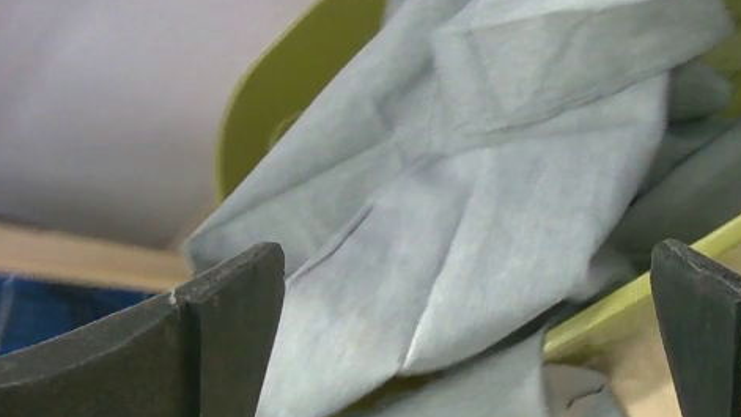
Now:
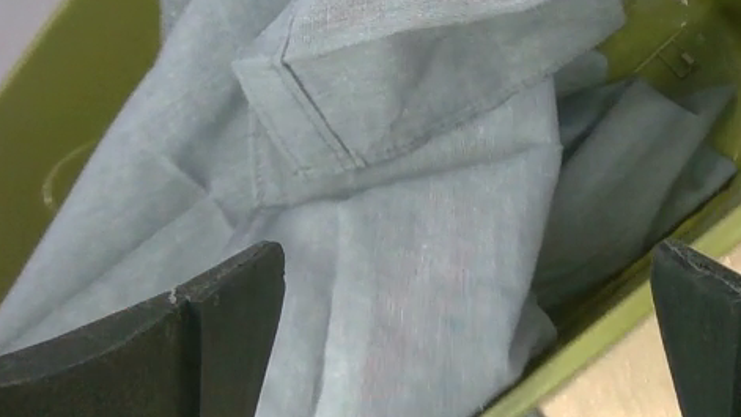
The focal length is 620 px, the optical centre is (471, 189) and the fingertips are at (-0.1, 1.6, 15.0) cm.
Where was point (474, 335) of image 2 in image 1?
[564, 243]
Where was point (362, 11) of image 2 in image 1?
out of view
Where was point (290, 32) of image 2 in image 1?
[475, 9]
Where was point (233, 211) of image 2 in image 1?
[406, 153]
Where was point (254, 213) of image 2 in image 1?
[419, 157]
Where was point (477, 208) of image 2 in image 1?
[586, 159]
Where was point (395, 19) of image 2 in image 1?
[550, 4]
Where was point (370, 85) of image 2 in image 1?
[524, 56]
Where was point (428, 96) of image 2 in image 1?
[565, 72]
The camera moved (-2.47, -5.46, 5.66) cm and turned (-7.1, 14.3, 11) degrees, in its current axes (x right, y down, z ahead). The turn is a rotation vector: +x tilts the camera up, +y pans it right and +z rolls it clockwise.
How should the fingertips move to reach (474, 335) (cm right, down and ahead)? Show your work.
Match in image 1: (564, 243)
Lens distortion: small
Without the rotation = (564, 243) rotated by (7.1, -14.3, -11) degrees = (410, 162)
Shift in y = 162 − 335 = -173 px
Pixels from centre = 162 − 189 = -27 px
Depth = (focal length × move down − pixels from centre × move ahead) ÷ shift = (620 × (-5.46) − (-27) × 5.66) ÷ (-173) = (-3385.2 − (-152.82)) ÷ (-173) = -3232.38 ÷ (-173) = 18.7 cm
Right of the camera = (x − centre x) × depth ÷ focal length = (474 − 471) × 18.7 ÷ 620 = 0.1 cm
Down from the camera = (y − centre y) × depth ÷ focal length = (335 − 189) × 18.7 ÷ 620 = 4.4 cm
Offset = (right, down, depth) − fingertips = (0.1, 4.4, 18.7) − (-0.1, 1.6, 15.0) = (0.2, 2.8, 3.7) cm
Between the fingers? no
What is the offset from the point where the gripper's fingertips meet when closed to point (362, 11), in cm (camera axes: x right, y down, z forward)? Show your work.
Match in image 1: out of view, so can't triangulate
Depth by eye ≈ 18.3 cm
Right of the camera = (x − centre x) × depth ÷ focal length = (362 − 471) × 18.3 ÷ 620 = -3.2 cm
Down from the camera = (y − centre y) × depth ÷ focal length = (11 − 189) × 18.3 ÷ 620 = -5.3 cm
Offset = (right, down, depth) − fingertips = (-3.2, -5.3, 18.3) − (-0.1, 1.6, 15.0) = (-3.1, -6.9, 3.3) cm
Between the fingers? no
